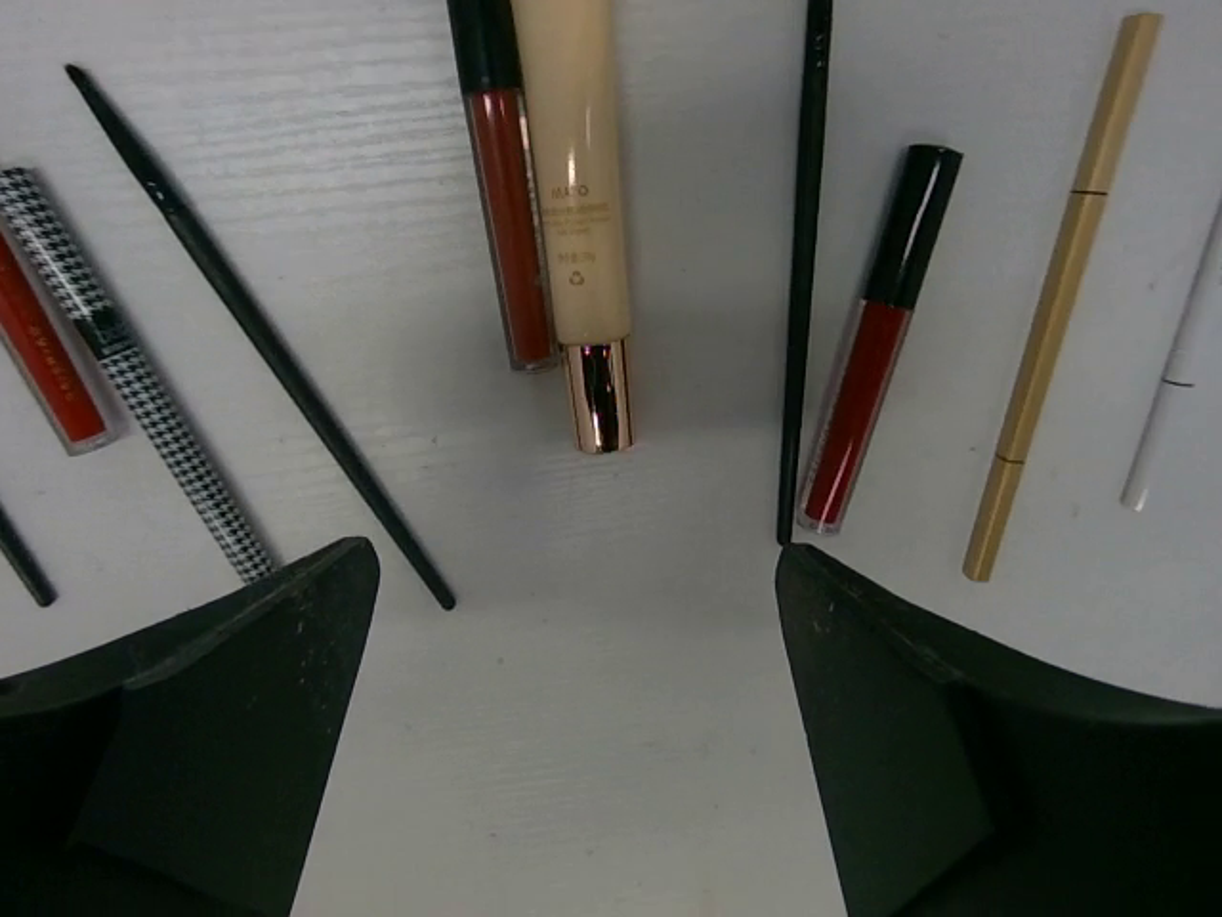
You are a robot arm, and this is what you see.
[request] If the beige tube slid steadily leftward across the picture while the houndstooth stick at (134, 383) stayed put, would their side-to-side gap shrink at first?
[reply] yes
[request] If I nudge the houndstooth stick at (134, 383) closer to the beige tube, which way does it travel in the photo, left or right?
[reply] right
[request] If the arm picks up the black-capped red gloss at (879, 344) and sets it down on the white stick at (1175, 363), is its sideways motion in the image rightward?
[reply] yes
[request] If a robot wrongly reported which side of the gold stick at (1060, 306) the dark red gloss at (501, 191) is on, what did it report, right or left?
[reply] right
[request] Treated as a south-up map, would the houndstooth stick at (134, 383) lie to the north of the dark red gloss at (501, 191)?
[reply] yes
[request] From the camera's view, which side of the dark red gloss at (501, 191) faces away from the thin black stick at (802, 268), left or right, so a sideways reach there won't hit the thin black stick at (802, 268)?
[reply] left
